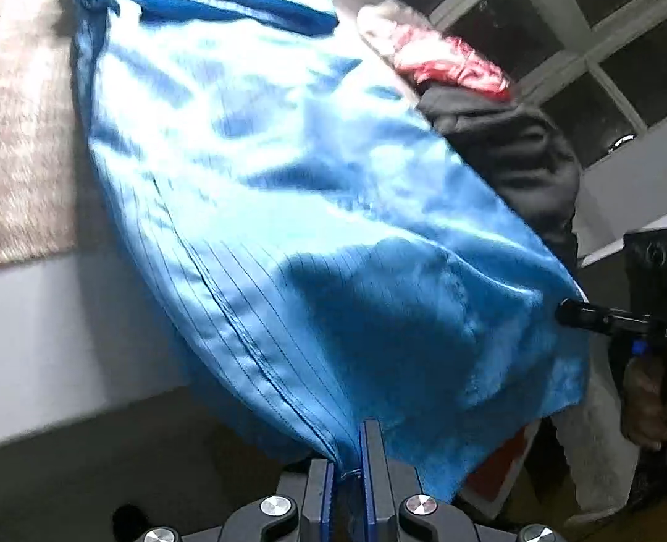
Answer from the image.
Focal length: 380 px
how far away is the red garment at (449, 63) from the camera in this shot around 44.9 cm
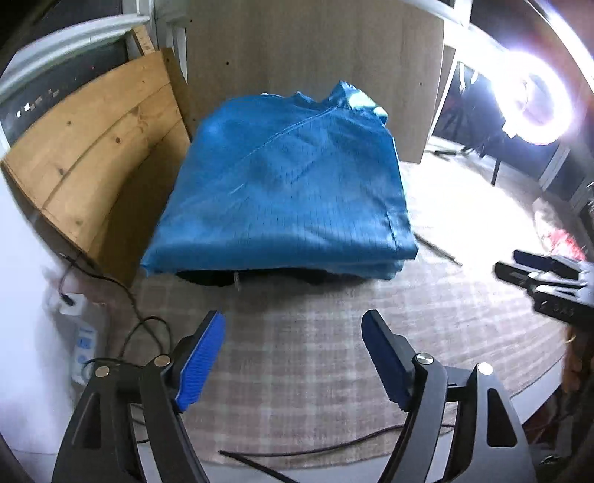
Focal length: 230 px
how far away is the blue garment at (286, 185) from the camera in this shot around 20.6 cm
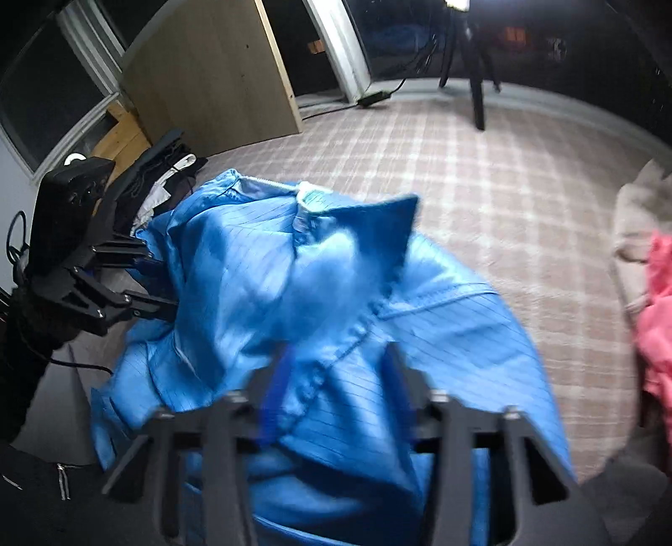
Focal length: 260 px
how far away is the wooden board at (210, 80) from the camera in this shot around 33.4 cm
